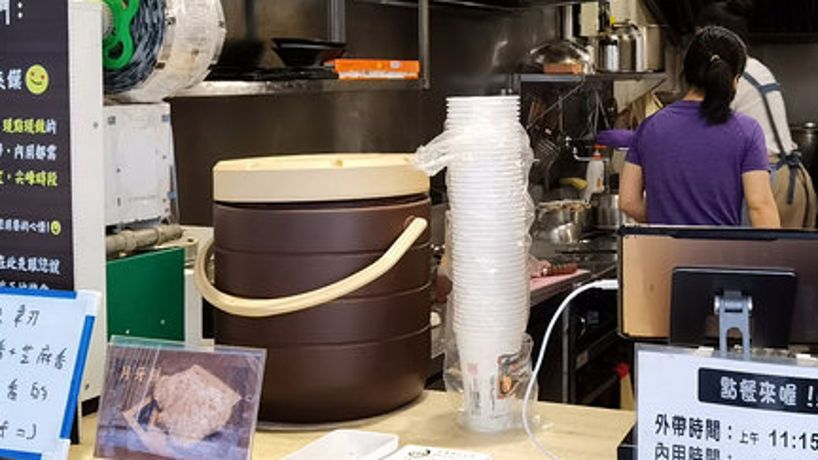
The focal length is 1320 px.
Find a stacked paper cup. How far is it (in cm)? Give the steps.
Pixel: (487, 250)
Edge pixels: (480, 101), (495, 430)
Size in pixels = √((495 - 480)² + (430 - 101)²) = 329 px
True size ≈ 41.0 cm
Distance = focal length · true size / size in pixels = 1320 · 41.0 / 329 = 164.5 cm
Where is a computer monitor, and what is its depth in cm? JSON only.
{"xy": [743, 252], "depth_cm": 150.7}
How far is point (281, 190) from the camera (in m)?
1.639
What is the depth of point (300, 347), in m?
1.642
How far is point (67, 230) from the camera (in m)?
1.639
